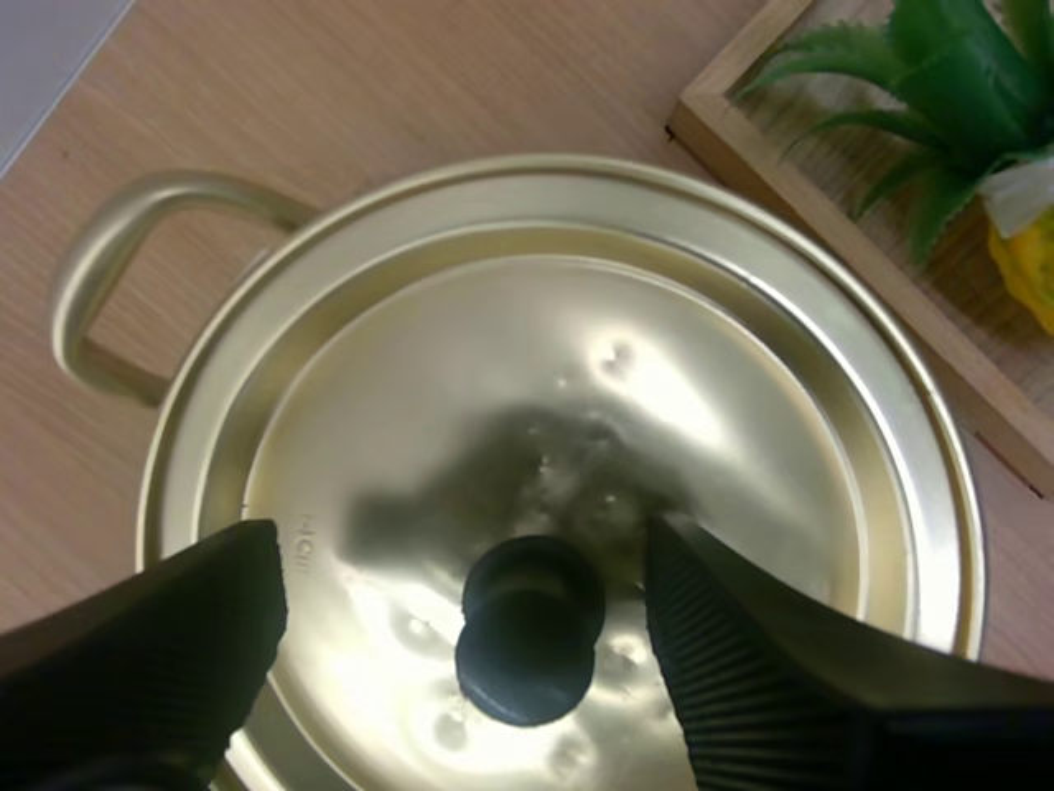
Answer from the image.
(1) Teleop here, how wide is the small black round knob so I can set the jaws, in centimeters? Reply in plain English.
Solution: The width of the small black round knob is 2.2 cm.
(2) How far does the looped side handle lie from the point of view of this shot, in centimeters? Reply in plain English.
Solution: The camera is separated from the looped side handle by 11.2 cm.
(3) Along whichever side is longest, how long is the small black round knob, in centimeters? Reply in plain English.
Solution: In the real world, the longest dimension of the small black round knob is about 3.5 cm.
